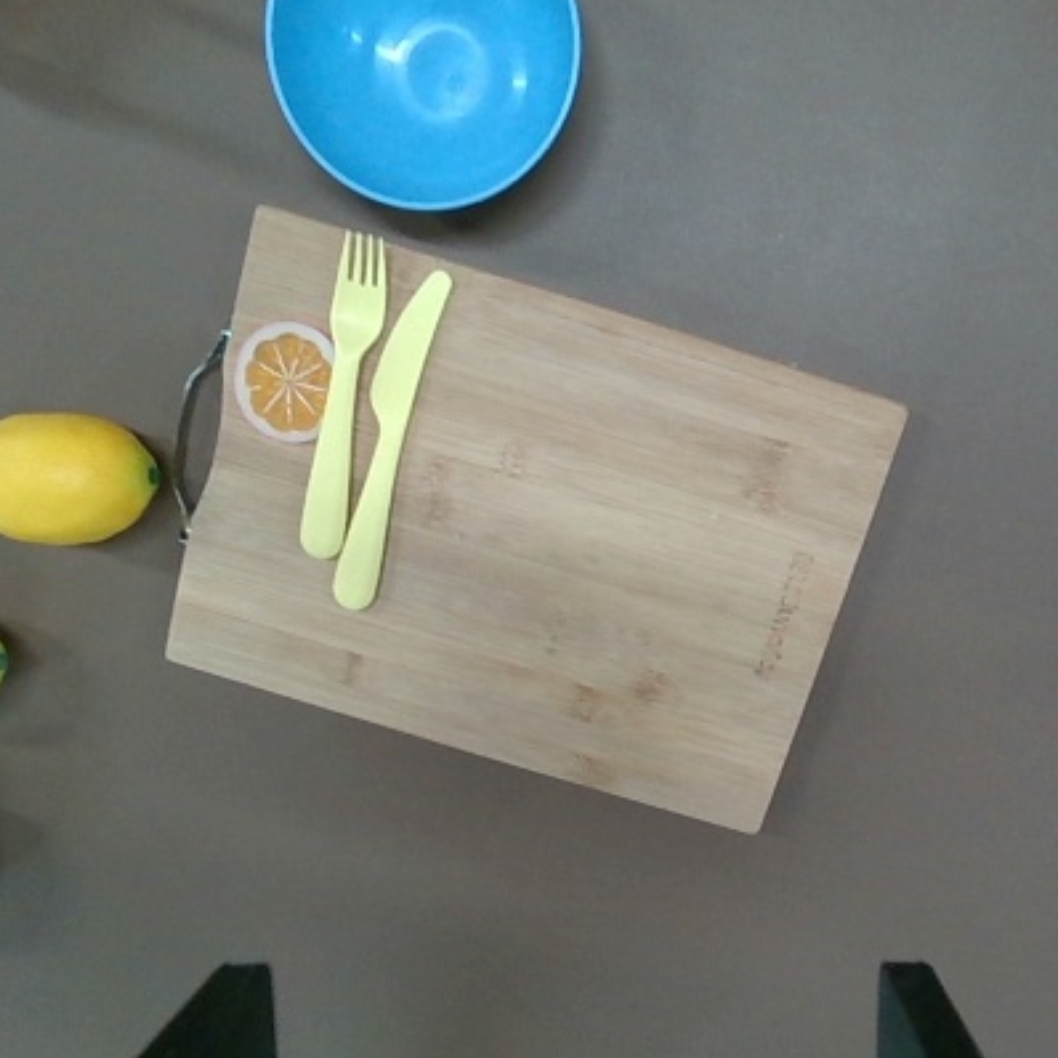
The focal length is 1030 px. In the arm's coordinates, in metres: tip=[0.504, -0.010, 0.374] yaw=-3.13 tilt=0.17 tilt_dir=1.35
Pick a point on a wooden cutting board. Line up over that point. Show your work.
Wooden cutting board: at (631, 506)
Going straight down, the gripper lands at: (651, 534)
Error right in the image: about -0.010 m
Error up in the image: about 0.014 m
Image right, in the arm's axes = (cos(yaw), sin(yaw)) = (cos(-3.13), sin(-3.13)) = (-1.000, -0.012)
Image up, in the arm's axes = (-sin(yaw), cos(yaw)) = (0.012, -1.000)
Move = error right * image right + error up * image up = -0.010 * (-1.000, -0.012) + 0.014 * (0.012, -1.000) = (0.010, -0.014) m
Target = tip + move = (0.504, -0.010) + (0.010, -0.014) = (0.514, -0.024) m
Length of the move = sqrt(0.010^2 + (-0.014)^2) = 0.017 m
Lined up before moving (within 0.02 m)? 0.017 < 0.02, so yes
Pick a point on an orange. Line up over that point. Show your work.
Orange: at (283, 365)
Going straight down, the gripper lands at: (651, 534)
Error right in the image: about -0.179 m
Error up in the image: about 0.086 m
Image right, in the arm's axes = (cos(yaw), sin(yaw)) = (cos(-3.13), sin(-3.13)) = (-1.000, -0.012)
Image up, in the arm's axes = (-sin(yaw), cos(yaw)) = (0.012, -1.000)
Move = error right * image right + error up * image up = -0.179 * (-1.000, -0.012) + 0.086 * (0.012, -1.000) = (0.180, -0.084) m
Target = tip + move = (0.504, -0.010) + (0.180, -0.084) = (0.684, -0.094) m
Length of the move = sqrt(0.180^2 + (-0.084)^2) = 0.199 m
Lined up before moving (within 0.02 m)? 0.199 >= 0.02, so no
